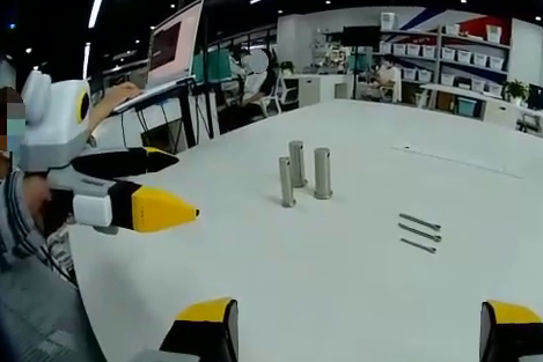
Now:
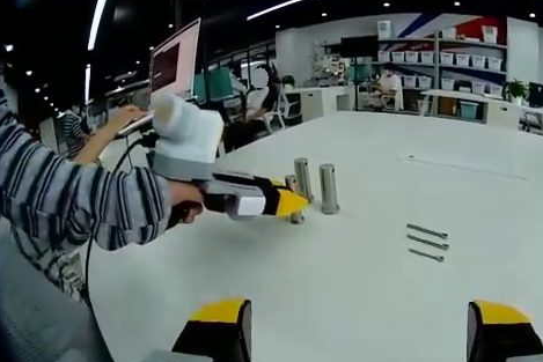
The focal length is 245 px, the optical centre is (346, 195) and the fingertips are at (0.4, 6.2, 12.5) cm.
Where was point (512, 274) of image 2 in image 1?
[504, 271]
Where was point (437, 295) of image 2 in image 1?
[428, 287]
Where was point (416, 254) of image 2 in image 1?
[408, 244]
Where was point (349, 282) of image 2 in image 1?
[339, 269]
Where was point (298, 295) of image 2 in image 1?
[286, 280]
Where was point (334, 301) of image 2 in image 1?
[323, 287]
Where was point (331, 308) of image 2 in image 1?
[320, 294]
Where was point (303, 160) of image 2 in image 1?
[299, 143]
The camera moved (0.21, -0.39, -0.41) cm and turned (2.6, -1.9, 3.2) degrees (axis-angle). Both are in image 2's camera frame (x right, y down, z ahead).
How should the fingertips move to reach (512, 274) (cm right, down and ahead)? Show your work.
In image 1: (504, 271)
Lens distortion: too large to triangulate
Depth ≈ 20.2 cm
Right of the camera ≈ 17.3 cm
Down from the camera ≈ 8.2 cm
Offset = (right, down, depth) - fingertips = (17.3, 8.2, 20.2) - (0.4, 6.2, 12.5) = (16.9, 2.0, 7.7) cm
Would the fingertips close on that exact spot? no
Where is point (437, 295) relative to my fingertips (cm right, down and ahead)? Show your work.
In image 1: (428, 287)
Lens distortion: too large to triangulate
Depth ≈ 19.5 cm
Right of the camera ≈ 8.1 cm
Down from the camera ≈ 8.9 cm
Offset = (right, down, depth) - fingertips = (8.1, 8.9, 19.5) - (0.4, 6.2, 12.5) = (7.7, 2.7, 7.0) cm
Would the fingertips close on that exact spot? no
